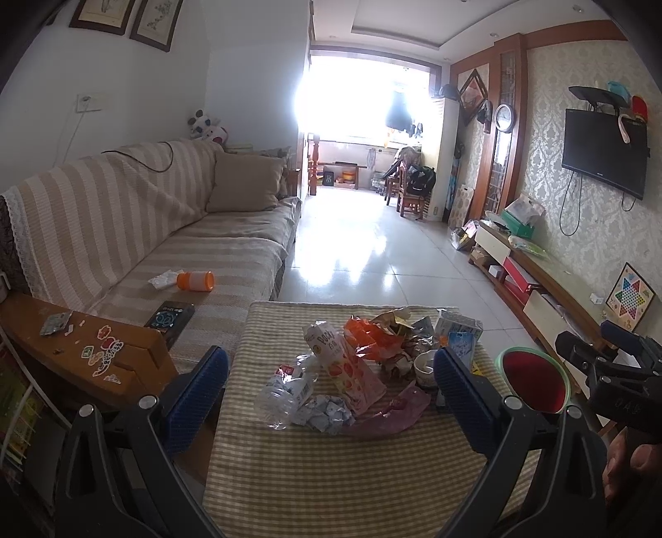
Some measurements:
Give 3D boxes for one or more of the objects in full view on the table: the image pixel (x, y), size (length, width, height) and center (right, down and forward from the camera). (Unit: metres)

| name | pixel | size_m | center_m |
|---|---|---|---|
| pink plastic wrapper | [404, 411] | [0.138, 0.049, 0.035] | [0.090, 0.226, 0.328] |

